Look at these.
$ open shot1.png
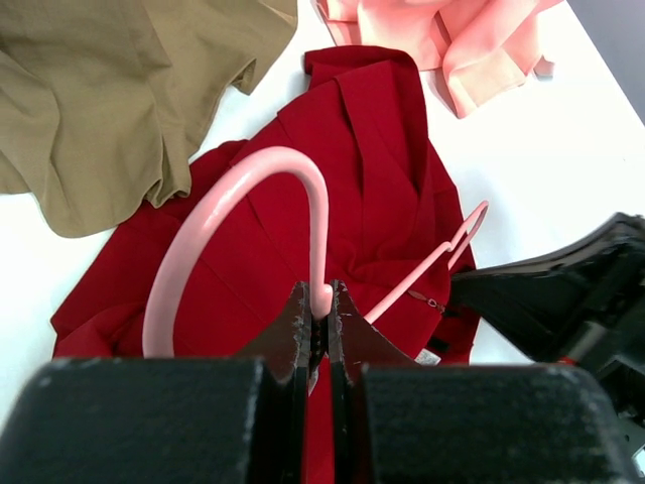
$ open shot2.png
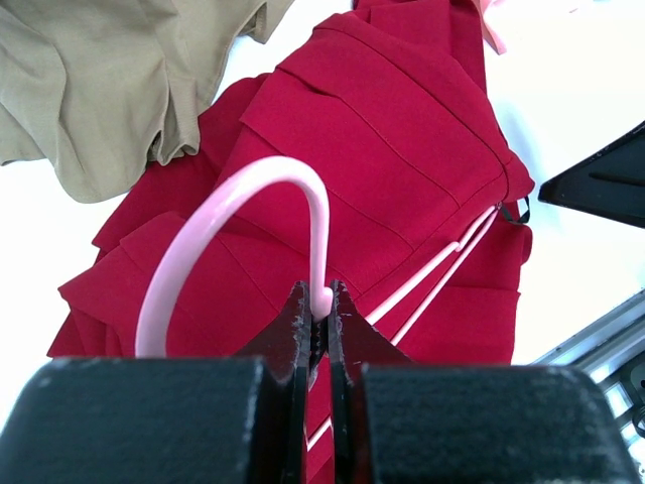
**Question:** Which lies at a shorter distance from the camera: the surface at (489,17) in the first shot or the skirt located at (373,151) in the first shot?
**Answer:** skirt located at (373,151) in the first shot

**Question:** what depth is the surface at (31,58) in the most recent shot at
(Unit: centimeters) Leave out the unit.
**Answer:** 25.9

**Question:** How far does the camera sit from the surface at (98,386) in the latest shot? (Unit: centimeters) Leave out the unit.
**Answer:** 3.4

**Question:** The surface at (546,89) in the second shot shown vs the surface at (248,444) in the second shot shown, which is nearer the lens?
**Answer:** surface at (248,444) in the second shot shown

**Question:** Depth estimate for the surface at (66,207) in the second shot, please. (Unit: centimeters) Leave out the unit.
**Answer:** 27.9

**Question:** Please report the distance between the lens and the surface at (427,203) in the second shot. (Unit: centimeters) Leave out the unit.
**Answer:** 23.8

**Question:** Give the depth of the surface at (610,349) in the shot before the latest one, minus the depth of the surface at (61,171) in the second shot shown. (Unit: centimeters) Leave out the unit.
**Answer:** -4.4

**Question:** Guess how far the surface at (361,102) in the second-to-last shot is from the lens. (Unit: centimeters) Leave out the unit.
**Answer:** 33.4

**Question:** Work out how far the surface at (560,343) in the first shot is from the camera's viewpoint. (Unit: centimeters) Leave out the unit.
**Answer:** 24.6

